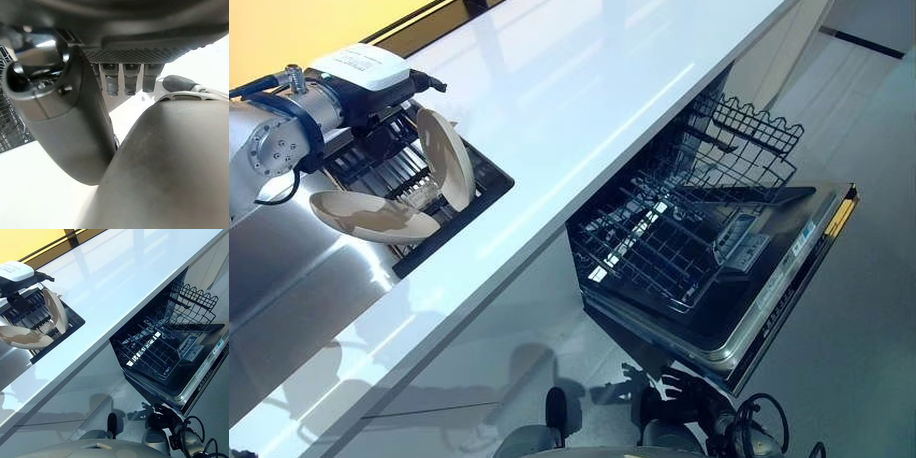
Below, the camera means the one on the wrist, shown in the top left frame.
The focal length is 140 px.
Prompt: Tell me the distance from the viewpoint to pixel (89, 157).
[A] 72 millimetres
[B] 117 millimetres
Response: [A]

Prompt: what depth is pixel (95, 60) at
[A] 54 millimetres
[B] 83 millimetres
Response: [B]

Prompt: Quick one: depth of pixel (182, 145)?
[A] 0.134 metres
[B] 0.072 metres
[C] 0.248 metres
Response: [B]

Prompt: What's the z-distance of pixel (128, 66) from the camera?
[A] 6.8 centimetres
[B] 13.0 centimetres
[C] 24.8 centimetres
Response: [B]

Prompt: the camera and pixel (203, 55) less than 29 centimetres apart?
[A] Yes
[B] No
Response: [B]

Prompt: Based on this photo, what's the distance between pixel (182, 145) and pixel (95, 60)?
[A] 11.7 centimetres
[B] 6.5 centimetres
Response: [B]

